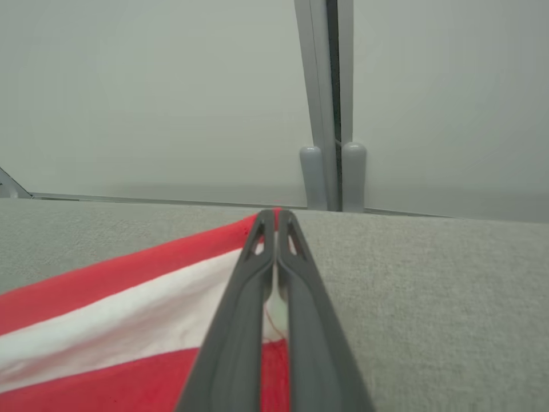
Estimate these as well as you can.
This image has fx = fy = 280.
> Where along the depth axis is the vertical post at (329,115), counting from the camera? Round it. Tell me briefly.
Maybe 42 cm.
